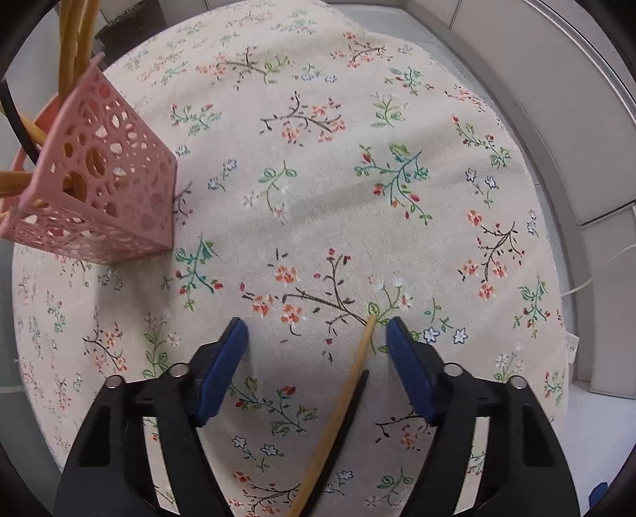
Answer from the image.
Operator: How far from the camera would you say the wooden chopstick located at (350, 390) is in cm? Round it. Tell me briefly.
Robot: Looks like 11cm.
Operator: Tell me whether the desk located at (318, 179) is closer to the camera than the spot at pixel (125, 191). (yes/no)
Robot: no
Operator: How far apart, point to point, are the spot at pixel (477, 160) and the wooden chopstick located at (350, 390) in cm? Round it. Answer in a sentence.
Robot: The distance is about 16cm.
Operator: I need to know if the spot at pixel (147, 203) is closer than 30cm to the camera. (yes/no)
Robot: yes
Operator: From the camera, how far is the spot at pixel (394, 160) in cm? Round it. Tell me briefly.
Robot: Estimated at 13cm.
